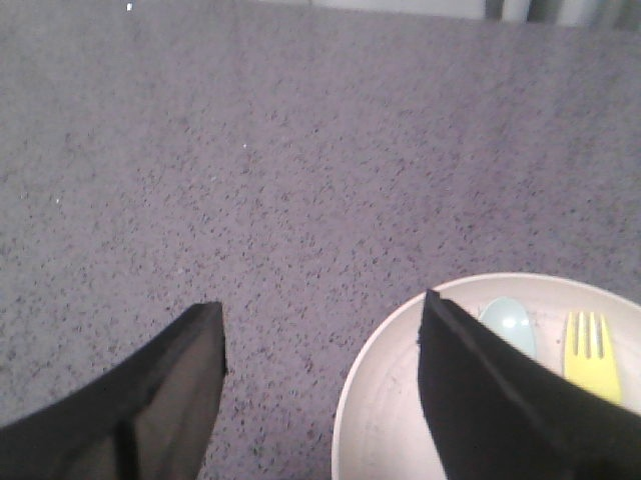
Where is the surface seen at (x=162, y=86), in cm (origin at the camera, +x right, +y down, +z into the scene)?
(-14.9, -12.4, 46.6)

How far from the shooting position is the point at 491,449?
0.082 metres

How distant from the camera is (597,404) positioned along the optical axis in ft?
0.238

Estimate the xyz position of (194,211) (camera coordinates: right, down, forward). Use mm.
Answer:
(-92, -5, 356)

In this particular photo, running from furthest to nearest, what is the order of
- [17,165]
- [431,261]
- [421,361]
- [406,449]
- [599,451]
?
[17,165] > [431,261] > [406,449] > [421,361] > [599,451]

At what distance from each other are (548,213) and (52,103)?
16.98 inches

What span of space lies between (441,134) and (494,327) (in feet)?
0.593

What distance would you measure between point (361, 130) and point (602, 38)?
27.5 centimetres

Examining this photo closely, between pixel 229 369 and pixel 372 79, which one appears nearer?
pixel 229 369

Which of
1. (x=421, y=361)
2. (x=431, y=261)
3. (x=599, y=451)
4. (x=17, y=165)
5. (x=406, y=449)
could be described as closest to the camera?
(x=599, y=451)

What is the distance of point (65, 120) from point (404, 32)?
13.28 inches

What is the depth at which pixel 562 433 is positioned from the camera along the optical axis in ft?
0.215

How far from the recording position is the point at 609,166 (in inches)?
14.52

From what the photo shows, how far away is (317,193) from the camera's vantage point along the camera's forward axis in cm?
36.4

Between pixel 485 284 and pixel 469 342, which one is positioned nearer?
pixel 469 342

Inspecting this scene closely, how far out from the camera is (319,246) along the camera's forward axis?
33.1cm

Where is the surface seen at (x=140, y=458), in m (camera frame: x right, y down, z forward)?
(-0.026, 0.035, 0.072)

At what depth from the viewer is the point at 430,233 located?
335mm

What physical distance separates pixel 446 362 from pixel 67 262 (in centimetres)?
30.0

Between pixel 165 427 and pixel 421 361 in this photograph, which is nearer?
pixel 165 427

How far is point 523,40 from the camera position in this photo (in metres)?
0.492

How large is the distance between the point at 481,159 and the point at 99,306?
289 mm

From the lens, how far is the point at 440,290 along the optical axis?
0.273m
